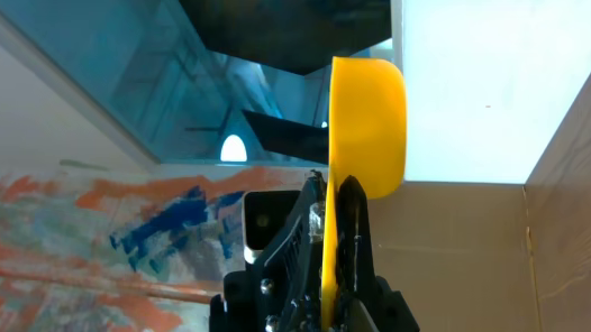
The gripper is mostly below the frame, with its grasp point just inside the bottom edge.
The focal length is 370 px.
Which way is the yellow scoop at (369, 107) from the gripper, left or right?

right

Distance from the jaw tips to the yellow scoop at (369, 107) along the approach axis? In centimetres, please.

5.3 cm

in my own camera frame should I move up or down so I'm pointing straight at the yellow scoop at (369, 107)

up

